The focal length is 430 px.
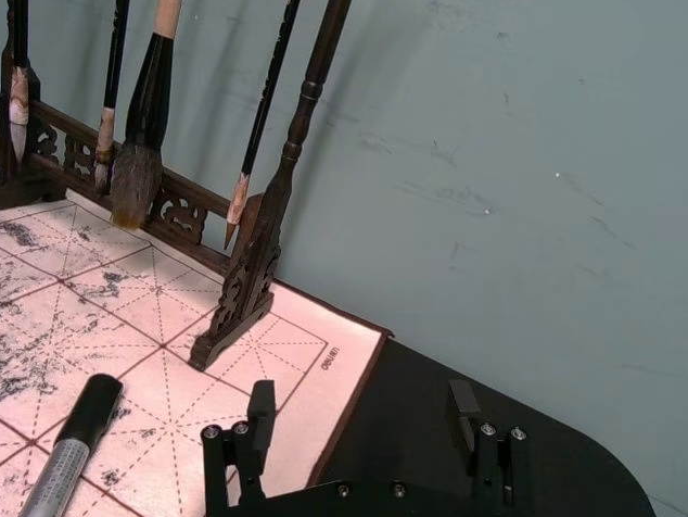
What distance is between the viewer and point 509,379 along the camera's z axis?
41.3 centimetres

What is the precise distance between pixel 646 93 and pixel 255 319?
0.35 meters

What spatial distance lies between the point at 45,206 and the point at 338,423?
0.36 m

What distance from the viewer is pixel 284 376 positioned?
0.34 meters

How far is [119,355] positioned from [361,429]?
0.595 feet

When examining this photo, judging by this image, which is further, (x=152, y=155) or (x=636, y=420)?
(x=636, y=420)

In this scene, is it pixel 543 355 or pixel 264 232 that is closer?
pixel 264 232

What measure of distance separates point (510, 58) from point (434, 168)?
4.10 inches

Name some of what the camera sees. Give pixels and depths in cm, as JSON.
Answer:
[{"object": "marker", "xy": [74, 443], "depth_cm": 22.0}]

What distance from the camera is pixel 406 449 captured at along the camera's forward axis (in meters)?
0.31

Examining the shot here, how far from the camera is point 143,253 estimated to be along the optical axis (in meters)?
0.41

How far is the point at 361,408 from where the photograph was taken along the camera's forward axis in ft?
1.09

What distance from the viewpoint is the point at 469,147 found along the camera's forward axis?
0.36m

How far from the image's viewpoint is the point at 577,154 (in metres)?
0.34

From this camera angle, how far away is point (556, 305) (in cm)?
38.1

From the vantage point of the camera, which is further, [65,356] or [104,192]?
[104,192]

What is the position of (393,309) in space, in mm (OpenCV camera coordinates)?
(50, 51, 429)

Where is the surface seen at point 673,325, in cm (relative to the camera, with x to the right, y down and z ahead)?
(27.9, 5.7, 35.6)
